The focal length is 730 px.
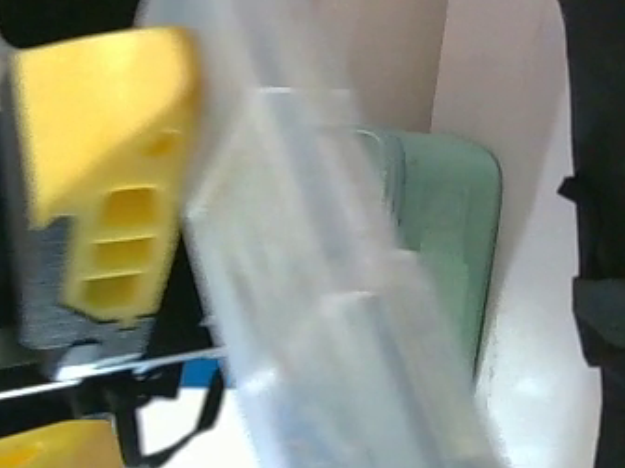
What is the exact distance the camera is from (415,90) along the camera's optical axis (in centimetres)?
71.0

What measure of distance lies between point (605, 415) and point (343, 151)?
10.67 inches

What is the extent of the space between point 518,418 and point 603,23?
285 mm

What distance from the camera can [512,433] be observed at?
48.3cm

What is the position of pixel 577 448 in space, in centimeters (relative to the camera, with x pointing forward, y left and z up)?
(40.6, -15.1, -12.3)

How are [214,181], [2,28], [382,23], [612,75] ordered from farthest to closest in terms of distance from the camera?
[382,23] → [612,75] → [2,28] → [214,181]

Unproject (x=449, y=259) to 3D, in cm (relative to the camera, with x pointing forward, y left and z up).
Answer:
(51.9, -9.9, -1.8)

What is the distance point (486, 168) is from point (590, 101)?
0.246 meters

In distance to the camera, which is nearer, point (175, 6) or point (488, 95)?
point (175, 6)

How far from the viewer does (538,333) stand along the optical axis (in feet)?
1.508

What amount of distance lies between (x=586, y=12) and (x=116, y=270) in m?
0.234

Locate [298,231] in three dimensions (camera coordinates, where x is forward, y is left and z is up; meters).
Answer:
(0.102, 0.002, 0.000)

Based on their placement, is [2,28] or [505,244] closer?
[2,28]

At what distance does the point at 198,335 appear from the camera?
0.619 feet

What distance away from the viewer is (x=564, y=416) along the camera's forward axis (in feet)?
1.385

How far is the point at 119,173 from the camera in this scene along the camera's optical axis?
0.431 ft

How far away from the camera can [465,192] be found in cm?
52.3

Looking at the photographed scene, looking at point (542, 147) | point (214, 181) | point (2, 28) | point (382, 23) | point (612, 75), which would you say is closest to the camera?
point (214, 181)

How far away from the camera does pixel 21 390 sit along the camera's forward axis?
18.7 centimetres

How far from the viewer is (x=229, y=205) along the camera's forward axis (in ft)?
0.397

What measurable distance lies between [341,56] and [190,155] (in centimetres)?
58.5

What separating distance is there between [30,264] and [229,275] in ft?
0.140

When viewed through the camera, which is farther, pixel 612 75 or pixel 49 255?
pixel 612 75
